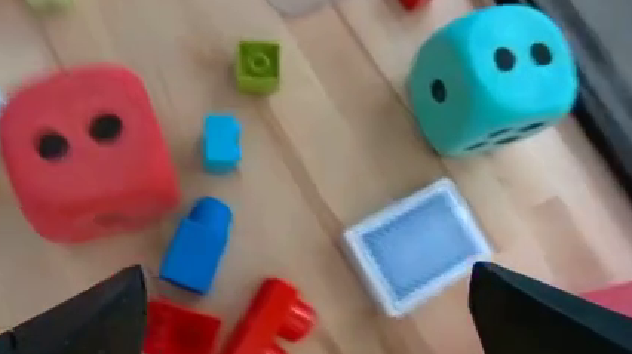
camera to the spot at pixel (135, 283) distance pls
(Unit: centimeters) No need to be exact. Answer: 9
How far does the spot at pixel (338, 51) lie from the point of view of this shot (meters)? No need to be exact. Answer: 0.39
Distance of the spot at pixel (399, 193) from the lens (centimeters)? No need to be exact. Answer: 37
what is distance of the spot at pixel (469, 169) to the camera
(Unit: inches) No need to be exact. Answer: 15
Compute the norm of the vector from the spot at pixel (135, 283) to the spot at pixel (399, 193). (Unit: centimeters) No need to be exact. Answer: 29
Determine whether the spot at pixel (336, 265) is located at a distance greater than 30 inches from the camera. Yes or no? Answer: No.
